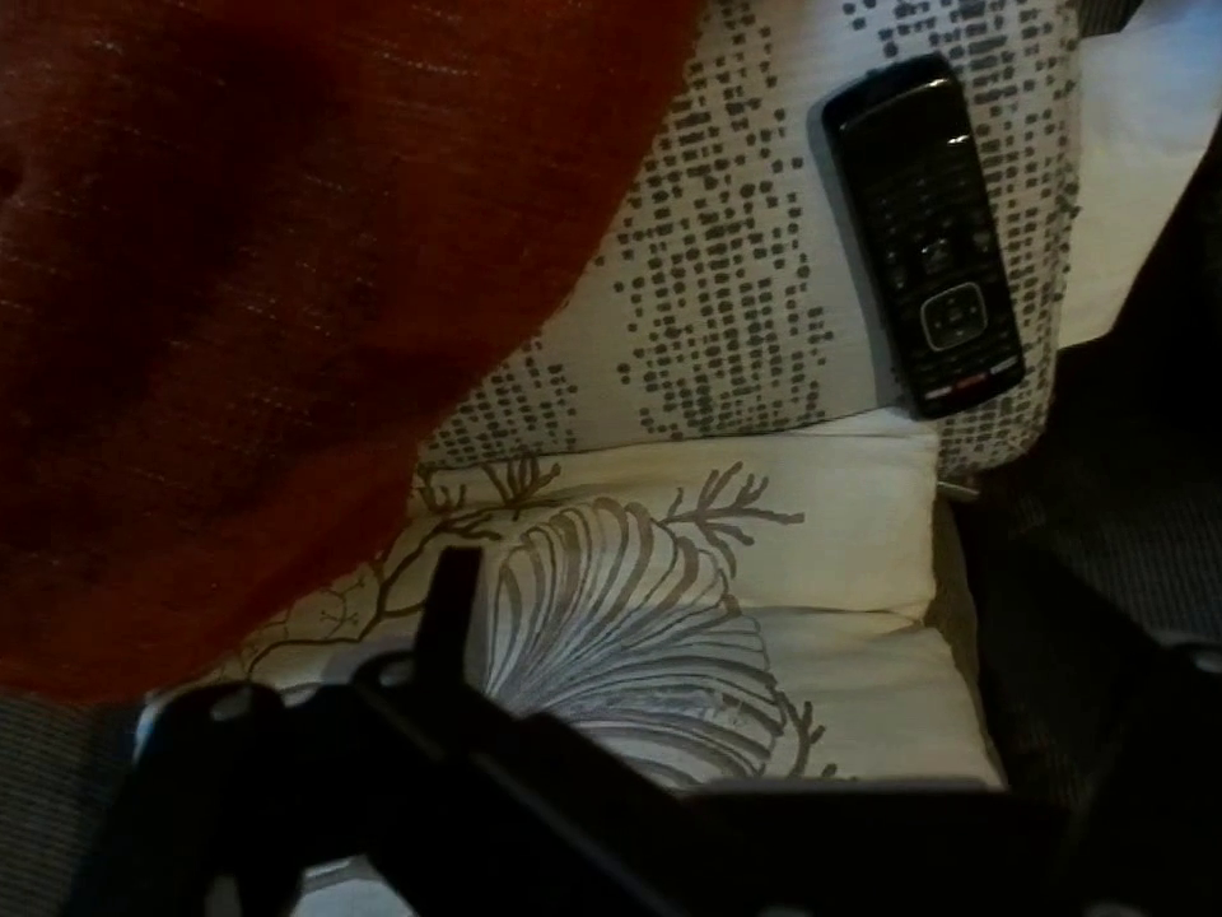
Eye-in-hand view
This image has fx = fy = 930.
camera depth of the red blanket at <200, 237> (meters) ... 0.330
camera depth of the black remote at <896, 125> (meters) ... 0.367
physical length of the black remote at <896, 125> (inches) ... 6.0
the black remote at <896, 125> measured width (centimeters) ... 5.4
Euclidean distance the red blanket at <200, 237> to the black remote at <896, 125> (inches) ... 10.5
